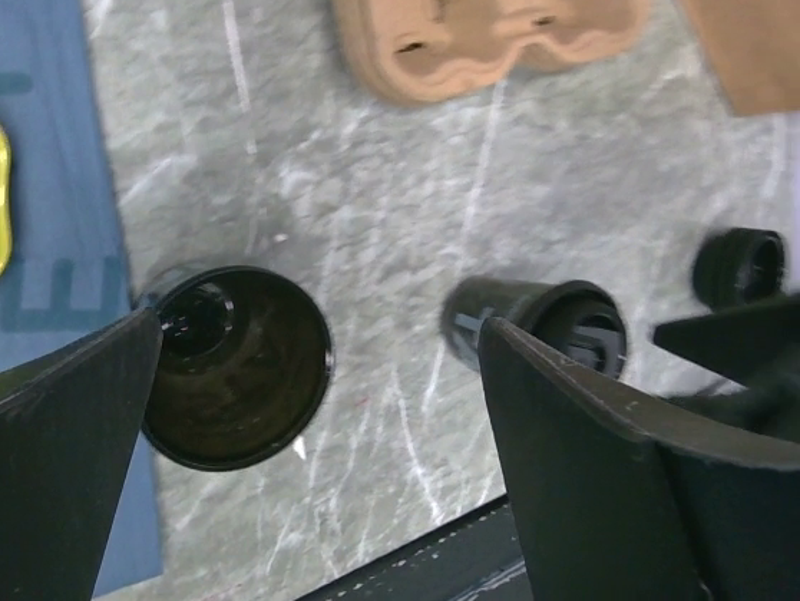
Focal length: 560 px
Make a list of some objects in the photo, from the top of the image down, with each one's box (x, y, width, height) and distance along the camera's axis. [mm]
- black cylindrical container: [692, 228, 95, 82]; 499 mm
- black cylindrical container: [142, 265, 191, 205]; 313 mm
- black cylindrical container: [442, 277, 185, 102]; 318 mm

